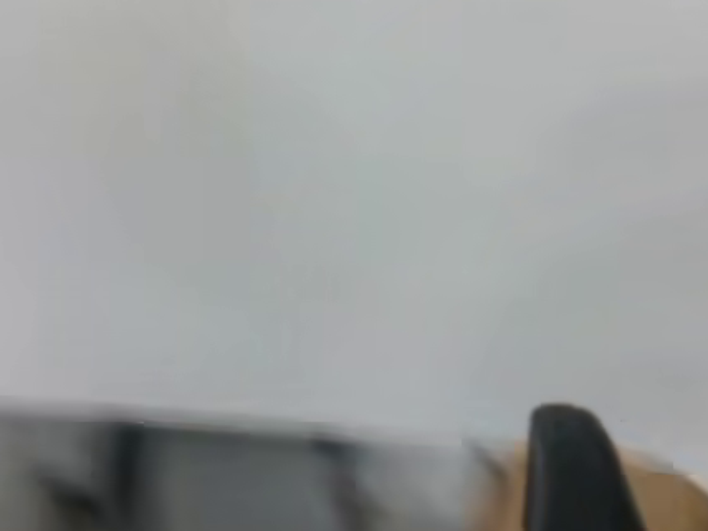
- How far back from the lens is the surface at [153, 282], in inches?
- 13.1in
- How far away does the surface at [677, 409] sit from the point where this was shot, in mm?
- 429mm
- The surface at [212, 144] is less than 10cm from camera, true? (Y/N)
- N
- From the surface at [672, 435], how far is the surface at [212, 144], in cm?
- 25.4cm
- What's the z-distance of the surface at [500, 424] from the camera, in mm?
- 417mm
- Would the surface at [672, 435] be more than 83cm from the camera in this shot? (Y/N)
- N
